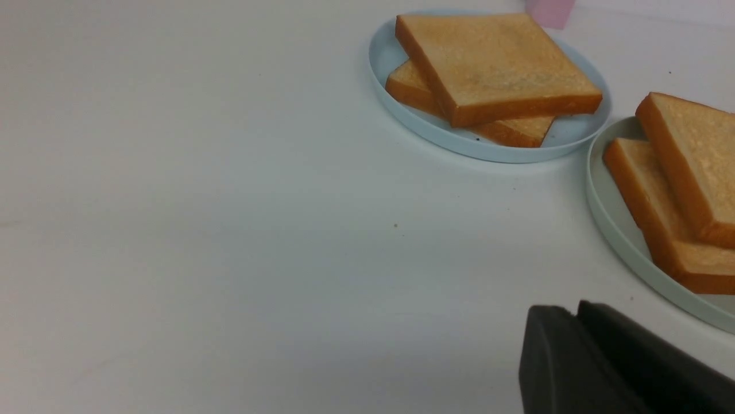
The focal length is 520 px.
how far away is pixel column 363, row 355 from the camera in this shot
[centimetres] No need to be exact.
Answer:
Around 24 centimetres.
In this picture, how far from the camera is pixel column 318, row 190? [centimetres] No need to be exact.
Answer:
Around 31 centimetres.
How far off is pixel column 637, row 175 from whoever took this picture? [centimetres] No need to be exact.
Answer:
Around 33 centimetres.
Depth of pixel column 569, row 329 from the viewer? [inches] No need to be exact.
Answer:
Around 4 inches.
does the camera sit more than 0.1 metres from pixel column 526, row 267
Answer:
Yes.
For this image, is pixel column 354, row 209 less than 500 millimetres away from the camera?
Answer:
Yes.
